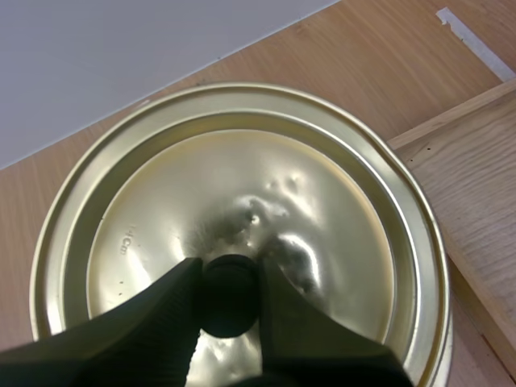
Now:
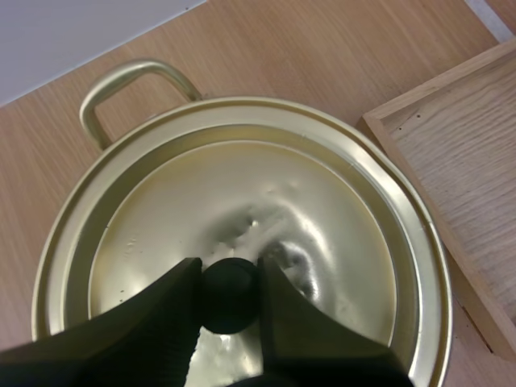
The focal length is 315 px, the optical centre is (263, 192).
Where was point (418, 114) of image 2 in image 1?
[429, 147]
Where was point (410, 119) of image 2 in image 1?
[421, 152]
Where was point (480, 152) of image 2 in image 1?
[491, 182]
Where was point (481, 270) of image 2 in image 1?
[498, 296]
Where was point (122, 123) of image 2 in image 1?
hidden
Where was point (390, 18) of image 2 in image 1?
[400, 62]
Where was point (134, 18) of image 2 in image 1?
[173, 67]
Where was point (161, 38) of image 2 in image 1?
[196, 82]
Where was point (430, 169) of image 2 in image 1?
[441, 198]
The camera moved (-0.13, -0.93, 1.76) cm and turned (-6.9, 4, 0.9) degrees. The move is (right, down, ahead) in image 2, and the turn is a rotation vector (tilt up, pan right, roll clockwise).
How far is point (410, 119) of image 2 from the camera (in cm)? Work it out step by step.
Same point in image 1: (421, 152)
Lens distortion: small
Without the rotation = (421, 152) rotated by (6.9, -4, -0.9) degrees = (397, 112)
Shift in x = 397 - 410 = -13 px
Pixels from centre = 397 - 263 = 134 px
Depth = (focal length × move right - pixels from centre × move ahead) / shift = (315 × (-0.13) - 134 × 1.76) / (-13) = (-40.95 - 235.84) / (-13) = -276.79 / (-13) = 21.3 cm
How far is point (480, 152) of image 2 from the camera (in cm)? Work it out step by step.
Same point in image 1: (491, 182)
Lens distortion: small
Without the rotation = (491, 182) rotated by (6.9, -4, -0.9) degrees = (461, 142)
Shift in x = 461 - 480 = -19 px
Pixels from centre = 461 - 263 = 198 px
Depth = (focal length × move right - pixels from centre × move ahead) / shift = (315 × (-0.13) - 198 × 1.76) / (-19) = (-40.95 - 348.48) / (-19) = -389.43 / (-19) = 20.5 cm
